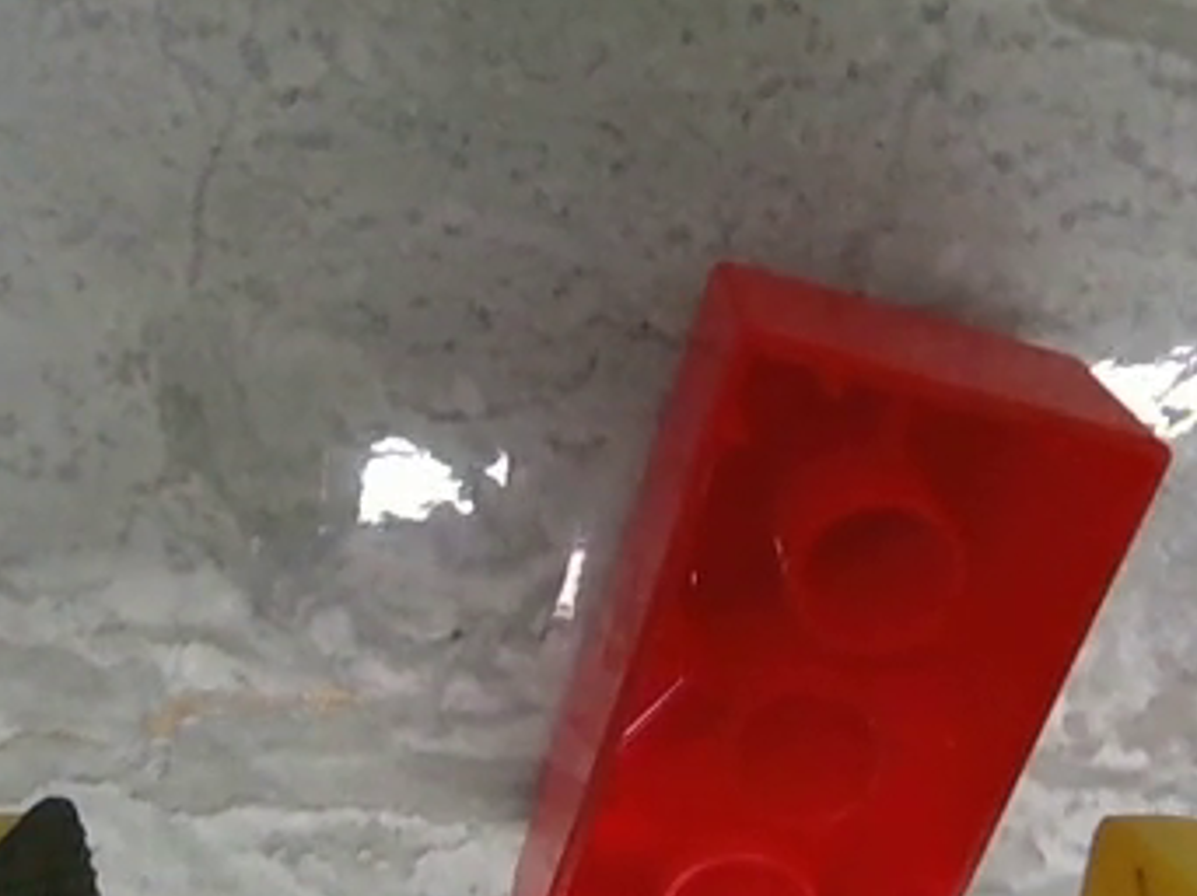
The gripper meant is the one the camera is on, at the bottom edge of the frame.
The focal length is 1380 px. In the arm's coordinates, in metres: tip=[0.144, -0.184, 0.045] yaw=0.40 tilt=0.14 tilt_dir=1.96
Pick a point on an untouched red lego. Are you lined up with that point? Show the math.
Untouched red lego: at (838, 691)
Going straight down, the gripper lands at: (575, 783)
Offset right in the picture ≈ 0.020 m
Offset up in the picture ≈ 0.008 m
Picture right, in the arm's axes = (cos(yaw), sin(yaw)) = (cos(0.40), sin(0.40)) = (0.921, 0.389)
Picture up, in the arm's axes = (-sin(yaw), cos(yaw)) = (-0.389, 0.921)
Move = offset right × picture right + offset up × picture up = 0.020 × (0.921, 0.389) + 0.008 × (-0.389, 0.921) = (0.015, 0.015) m
Target = tip + move = (0.144, -0.184) + (0.015, 0.015) = (0.159, -0.169) m
Length of the move = √(0.015² + 0.015²) = 0.021 m
Lined up (within 0.02 m)? 0.021 ≥ 0.02, so no
